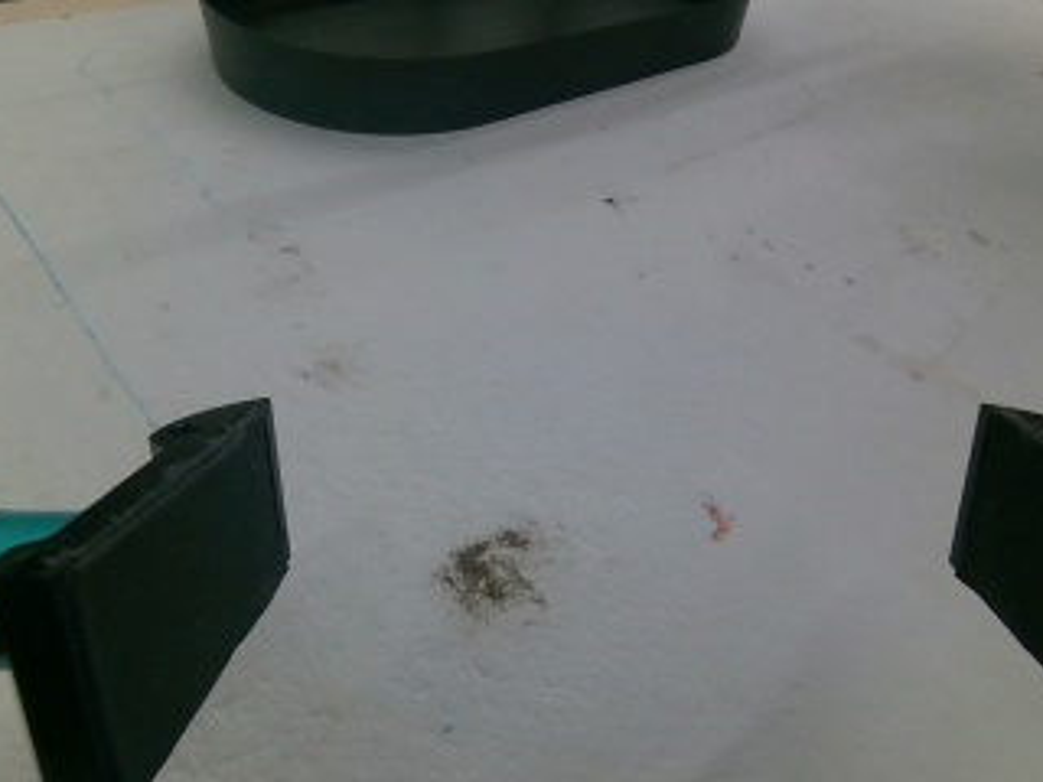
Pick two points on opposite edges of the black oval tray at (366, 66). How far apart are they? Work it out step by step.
Physical size ≈ 21.2 cm
Opposite edges: (216, 66), (679, 66)
Size in the image = 679 - 216 = 463 px
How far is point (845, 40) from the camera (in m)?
0.423
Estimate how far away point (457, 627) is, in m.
0.147
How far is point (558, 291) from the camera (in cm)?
22.6
